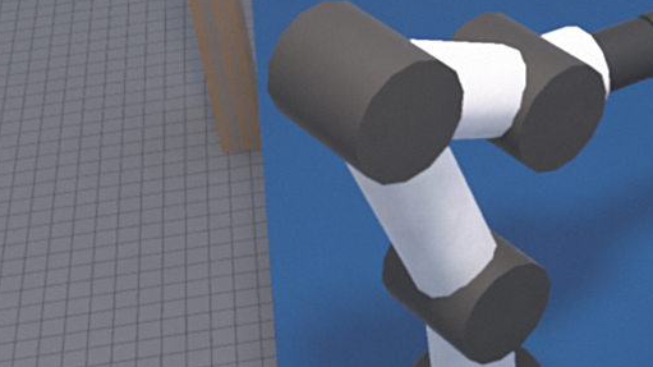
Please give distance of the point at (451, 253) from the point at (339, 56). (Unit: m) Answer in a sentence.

The point at (451, 253) and the point at (339, 56) sit about 0.23 meters from each other.

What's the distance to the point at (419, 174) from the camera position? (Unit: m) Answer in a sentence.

Looking through the camera, the point at (419, 174) is about 1.14 meters away.

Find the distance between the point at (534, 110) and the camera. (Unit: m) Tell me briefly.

The depth of the point at (534, 110) is 1.21 meters.

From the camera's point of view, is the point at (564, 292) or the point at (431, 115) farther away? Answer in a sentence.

Looking at the point at (431, 115) and the point at (564, 292), the one further back is the point at (564, 292).

